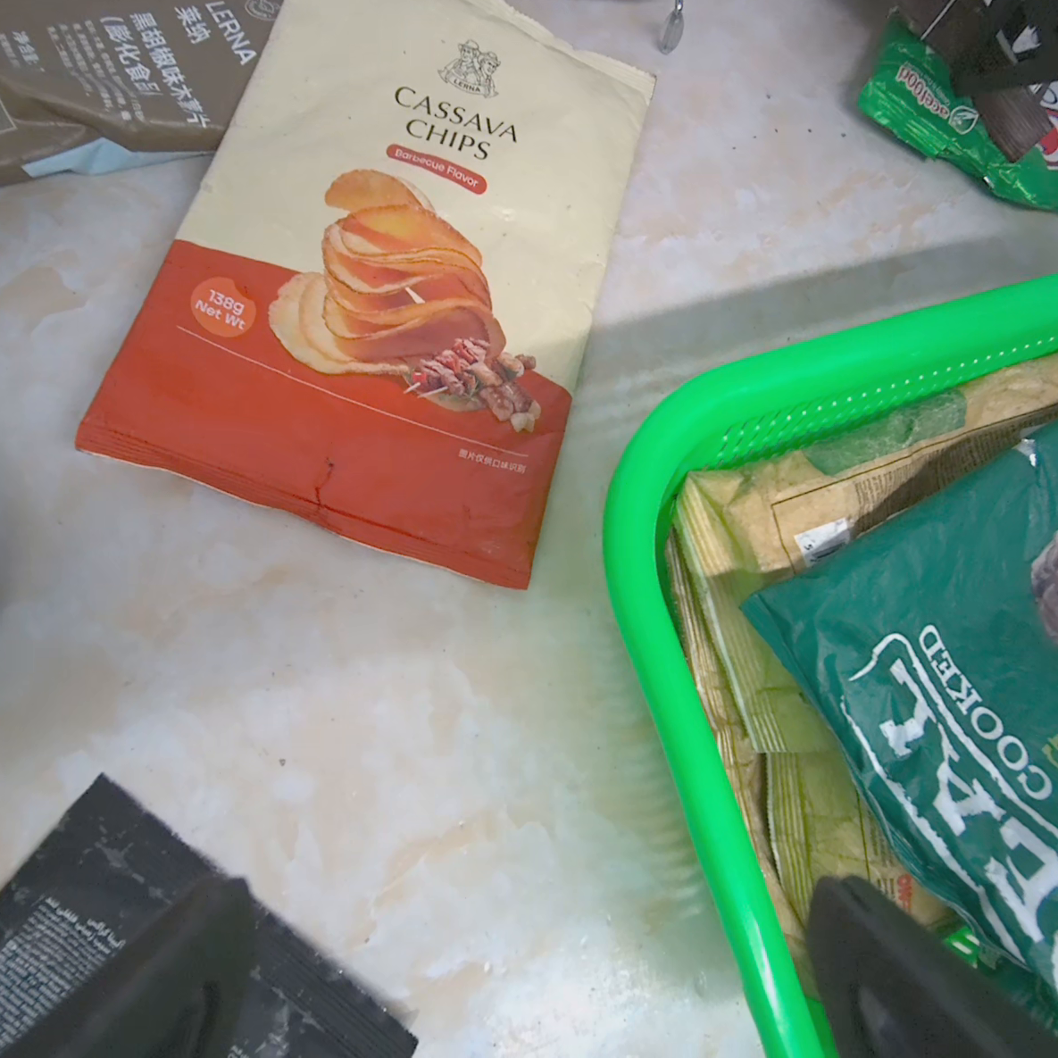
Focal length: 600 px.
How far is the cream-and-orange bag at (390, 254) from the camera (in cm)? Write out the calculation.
Actual span ≈ 18.7 cm
Opposite edges: (200, 191), (590, 320)
Apparent span = √((590 - 200)² + (320 - 191)²) = 411 px
Depth = focal length × actual span / apparent span = 600 × 18.7 / 411 = 27.3 cm
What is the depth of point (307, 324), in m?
0.267
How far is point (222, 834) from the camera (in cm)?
23.6
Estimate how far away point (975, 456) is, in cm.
24.8
